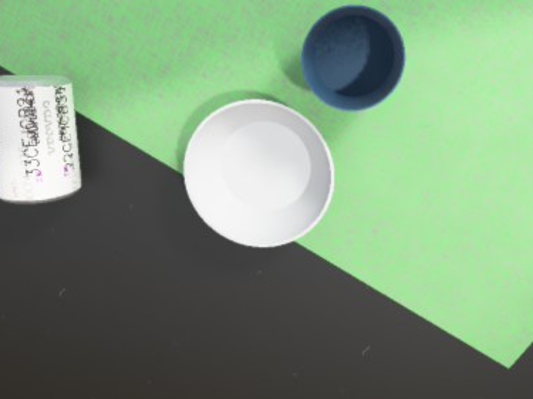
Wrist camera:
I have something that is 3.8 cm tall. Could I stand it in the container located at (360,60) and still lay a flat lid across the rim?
yes
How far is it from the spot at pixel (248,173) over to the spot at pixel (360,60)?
~15.1 cm
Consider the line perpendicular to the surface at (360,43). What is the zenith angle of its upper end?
~0 deg
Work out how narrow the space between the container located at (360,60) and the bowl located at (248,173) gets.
~2.5 cm
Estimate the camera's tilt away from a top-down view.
~21 deg
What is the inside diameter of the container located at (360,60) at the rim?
~7.6 cm
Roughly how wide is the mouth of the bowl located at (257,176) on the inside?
~13.2 cm
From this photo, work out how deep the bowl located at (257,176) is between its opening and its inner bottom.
~3.5 cm
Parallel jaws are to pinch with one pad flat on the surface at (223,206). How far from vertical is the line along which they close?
~56 deg
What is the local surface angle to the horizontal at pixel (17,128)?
~18 deg
